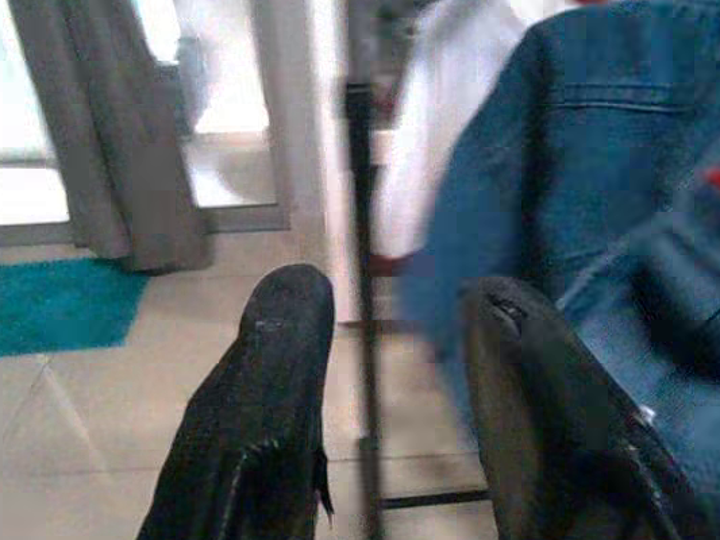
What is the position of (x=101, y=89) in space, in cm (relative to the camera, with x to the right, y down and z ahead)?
(-49.1, -34.3, 102.5)

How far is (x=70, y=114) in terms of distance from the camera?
1039 mm

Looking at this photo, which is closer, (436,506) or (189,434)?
(189,434)

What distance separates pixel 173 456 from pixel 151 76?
1137 mm

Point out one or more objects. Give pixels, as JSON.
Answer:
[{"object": "denim garment", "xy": [619, 188]}]

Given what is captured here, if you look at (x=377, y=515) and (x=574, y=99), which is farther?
(x=377, y=515)

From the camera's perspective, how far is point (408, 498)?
2.941 ft

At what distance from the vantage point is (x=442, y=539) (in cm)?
85.6

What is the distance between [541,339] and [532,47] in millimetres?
319

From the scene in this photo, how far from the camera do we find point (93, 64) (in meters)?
0.999

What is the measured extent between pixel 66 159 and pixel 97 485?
0.626 meters

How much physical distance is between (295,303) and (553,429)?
0.128 ft

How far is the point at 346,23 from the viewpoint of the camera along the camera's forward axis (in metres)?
0.496

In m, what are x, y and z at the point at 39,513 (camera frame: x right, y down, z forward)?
(-0.517, 0.393, 0.886)

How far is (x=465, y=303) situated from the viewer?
9.8 cm

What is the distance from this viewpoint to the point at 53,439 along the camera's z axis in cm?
99.3

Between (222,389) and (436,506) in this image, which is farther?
(436,506)

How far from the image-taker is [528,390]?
0.071 m
